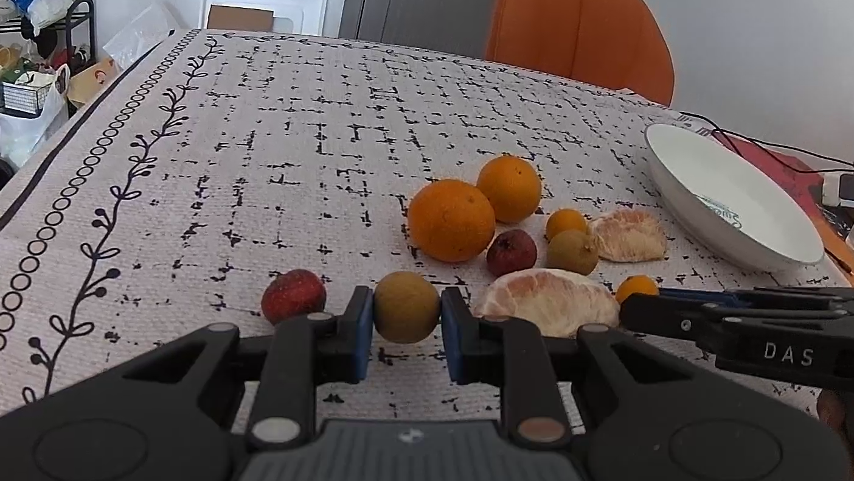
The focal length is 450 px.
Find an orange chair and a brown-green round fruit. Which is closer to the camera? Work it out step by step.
Orange chair: pixel (579, 25), depth ≈ 83.1 cm
Brown-green round fruit: pixel (407, 306), depth ≈ 13.5 cm
Compare the depths: 13.5 < 83.1
Closer to the camera: brown-green round fruit
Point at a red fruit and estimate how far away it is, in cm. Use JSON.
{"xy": [293, 297], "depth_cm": 16.0}
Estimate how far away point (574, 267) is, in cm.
22.2
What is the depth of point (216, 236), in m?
0.20
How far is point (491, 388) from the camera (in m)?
0.17
